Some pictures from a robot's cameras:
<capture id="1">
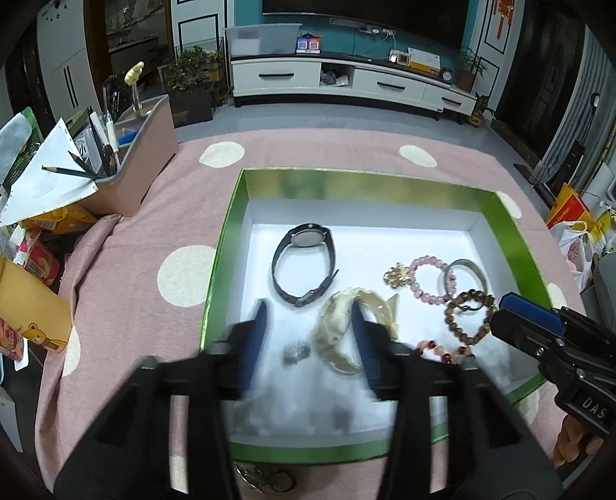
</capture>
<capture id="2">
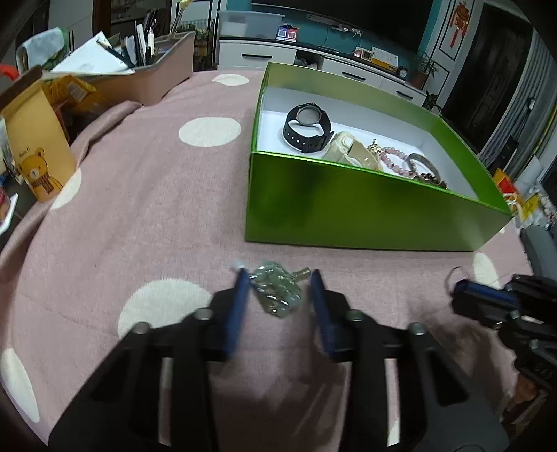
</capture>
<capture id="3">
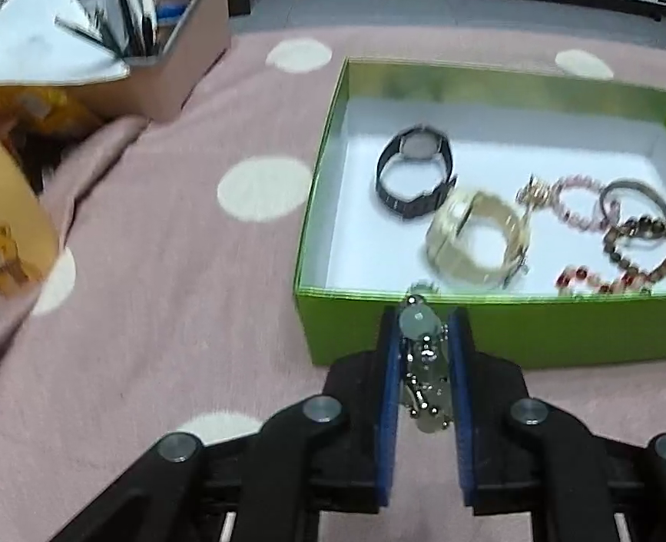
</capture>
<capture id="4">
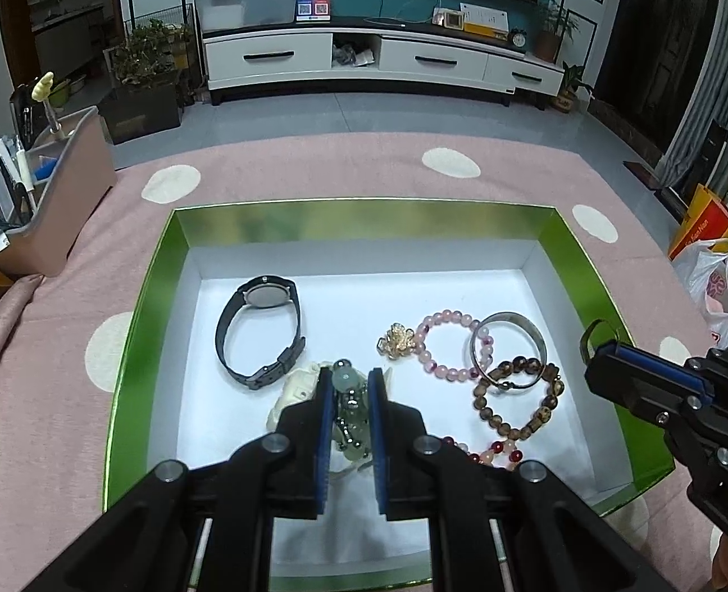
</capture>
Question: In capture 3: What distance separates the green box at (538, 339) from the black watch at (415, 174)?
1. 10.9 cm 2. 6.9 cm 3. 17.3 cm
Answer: 3.

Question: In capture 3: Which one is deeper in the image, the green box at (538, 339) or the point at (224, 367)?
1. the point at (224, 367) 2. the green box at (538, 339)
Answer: 1.

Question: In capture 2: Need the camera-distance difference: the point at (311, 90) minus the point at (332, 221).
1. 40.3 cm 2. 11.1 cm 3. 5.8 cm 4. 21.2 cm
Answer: 2.

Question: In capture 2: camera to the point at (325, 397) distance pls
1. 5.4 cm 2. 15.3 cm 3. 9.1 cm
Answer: 3.

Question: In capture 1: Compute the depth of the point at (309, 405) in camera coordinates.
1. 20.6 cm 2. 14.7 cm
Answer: 2.

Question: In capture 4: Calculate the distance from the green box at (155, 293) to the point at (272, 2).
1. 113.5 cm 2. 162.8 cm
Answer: 2.

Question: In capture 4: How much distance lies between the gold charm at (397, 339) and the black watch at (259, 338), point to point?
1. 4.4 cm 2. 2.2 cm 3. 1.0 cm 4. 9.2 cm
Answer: 4.

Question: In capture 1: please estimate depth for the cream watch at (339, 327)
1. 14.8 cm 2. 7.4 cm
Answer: 1.

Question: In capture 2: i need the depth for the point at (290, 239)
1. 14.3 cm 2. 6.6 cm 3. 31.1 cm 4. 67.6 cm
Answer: 1.

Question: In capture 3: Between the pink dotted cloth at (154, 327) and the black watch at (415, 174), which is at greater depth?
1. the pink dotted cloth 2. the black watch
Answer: 2.

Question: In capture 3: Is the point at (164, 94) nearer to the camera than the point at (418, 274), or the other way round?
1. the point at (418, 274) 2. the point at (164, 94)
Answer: 1.

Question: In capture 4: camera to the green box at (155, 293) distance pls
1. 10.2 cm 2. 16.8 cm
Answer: 2.

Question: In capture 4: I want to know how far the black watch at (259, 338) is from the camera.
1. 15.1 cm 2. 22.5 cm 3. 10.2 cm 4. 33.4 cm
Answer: 2.

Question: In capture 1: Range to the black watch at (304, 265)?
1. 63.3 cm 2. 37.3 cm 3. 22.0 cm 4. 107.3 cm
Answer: 3.

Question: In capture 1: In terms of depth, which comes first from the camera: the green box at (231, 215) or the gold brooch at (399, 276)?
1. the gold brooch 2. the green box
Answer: 2.

